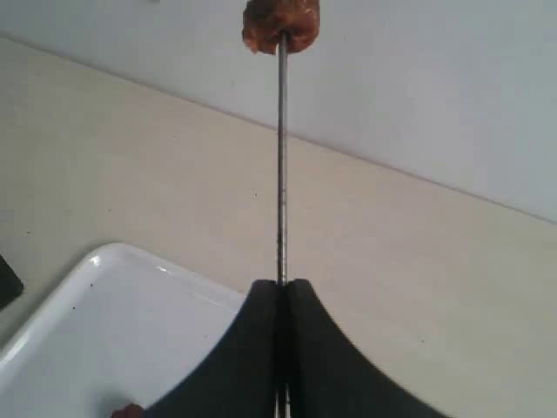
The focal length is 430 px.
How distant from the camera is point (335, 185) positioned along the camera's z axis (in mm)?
428

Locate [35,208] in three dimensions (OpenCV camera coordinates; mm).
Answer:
(-237, 16, 424)

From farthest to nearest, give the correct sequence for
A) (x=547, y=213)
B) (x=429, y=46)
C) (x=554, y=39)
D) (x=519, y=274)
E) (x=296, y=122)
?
(x=296, y=122)
(x=547, y=213)
(x=519, y=274)
(x=429, y=46)
(x=554, y=39)

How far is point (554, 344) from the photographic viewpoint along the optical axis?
31.8 cm

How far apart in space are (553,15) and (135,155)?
388 millimetres

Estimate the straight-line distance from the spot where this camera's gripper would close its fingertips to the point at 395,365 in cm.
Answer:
23.0

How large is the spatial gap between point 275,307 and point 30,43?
672 millimetres

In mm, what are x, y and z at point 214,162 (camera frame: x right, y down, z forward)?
(-67, -31, 456)

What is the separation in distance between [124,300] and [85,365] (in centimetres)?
5.4

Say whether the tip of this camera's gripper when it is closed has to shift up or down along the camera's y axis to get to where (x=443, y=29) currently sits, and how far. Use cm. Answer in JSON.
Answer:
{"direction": "up", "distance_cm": 14.9}

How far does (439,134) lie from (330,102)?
0.105 meters

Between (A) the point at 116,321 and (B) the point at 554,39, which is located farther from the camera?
(A) the point at 116,321

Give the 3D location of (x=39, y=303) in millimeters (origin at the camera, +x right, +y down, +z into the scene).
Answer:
(-196, 92, 358)

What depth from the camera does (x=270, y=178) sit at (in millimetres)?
439

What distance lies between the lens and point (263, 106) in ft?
1.550

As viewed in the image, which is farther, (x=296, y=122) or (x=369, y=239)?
(x=296, y=122)

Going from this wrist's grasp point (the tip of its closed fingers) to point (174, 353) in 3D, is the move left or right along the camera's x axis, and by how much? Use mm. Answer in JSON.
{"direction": "left", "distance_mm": 78}

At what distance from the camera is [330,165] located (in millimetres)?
447

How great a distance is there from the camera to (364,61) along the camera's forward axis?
0.361m

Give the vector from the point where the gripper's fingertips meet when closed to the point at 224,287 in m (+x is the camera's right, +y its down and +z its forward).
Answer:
(-0.045, 0.045, 0.230)

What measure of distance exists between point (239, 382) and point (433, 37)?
12.09 inches

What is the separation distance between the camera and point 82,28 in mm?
535

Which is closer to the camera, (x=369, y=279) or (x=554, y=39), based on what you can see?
(x=554, y=39)

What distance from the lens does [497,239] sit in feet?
1.242

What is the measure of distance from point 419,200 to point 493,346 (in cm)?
14.1

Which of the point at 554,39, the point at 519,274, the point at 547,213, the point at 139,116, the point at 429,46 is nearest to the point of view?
the point at 554,39

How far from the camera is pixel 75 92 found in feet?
1.786
